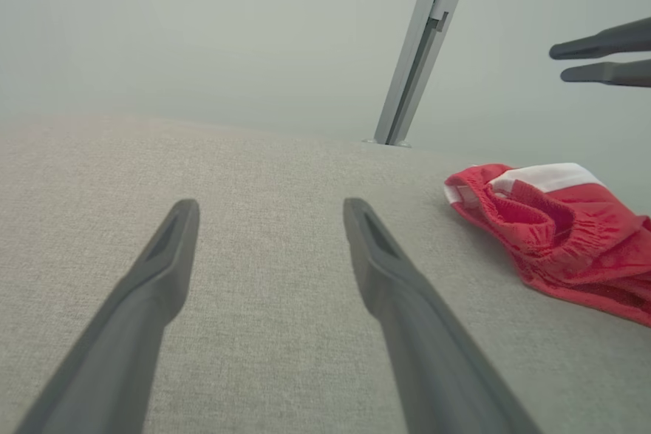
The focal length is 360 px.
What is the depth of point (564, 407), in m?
0.191
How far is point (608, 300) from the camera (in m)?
0.247
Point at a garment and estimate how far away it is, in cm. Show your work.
Pixel: (587, 249)
Opposite edges: (559, 298), (627, 207)
Size in the image = √((627 - 559)² + (298 - 207)²) = 114 px
Real size ≈ 7.7 cm
Distance = focal length · real size / size in the image = 360 · 7.7 / 114 = 24.3 cm
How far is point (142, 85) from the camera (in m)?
0.748
